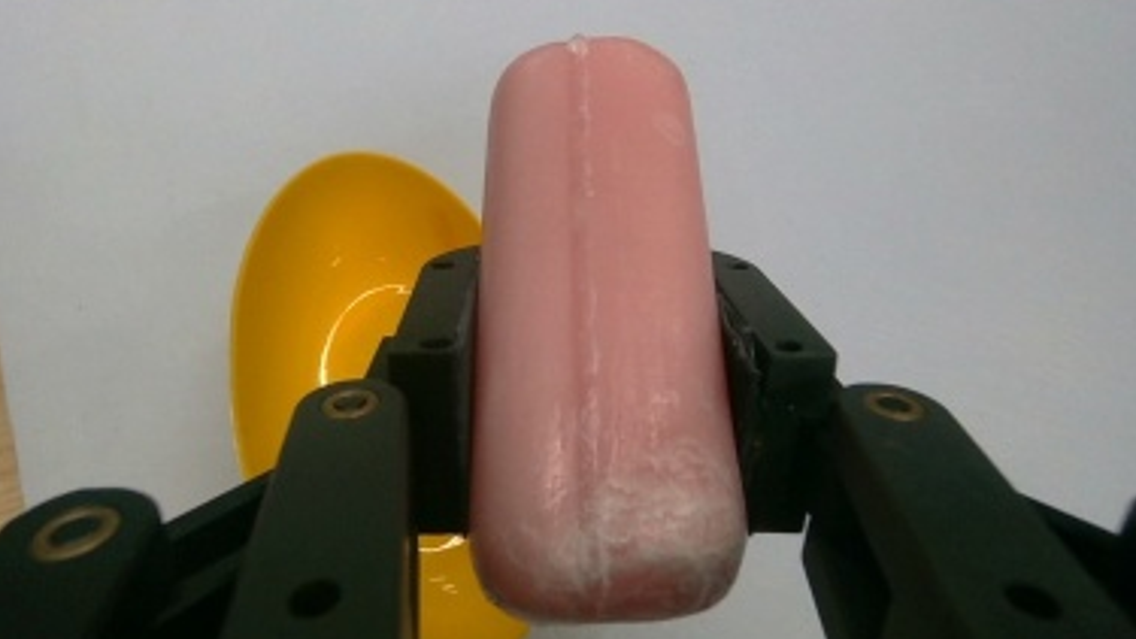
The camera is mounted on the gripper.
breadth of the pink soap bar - 32mm
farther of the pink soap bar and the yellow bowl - The yellow bowl
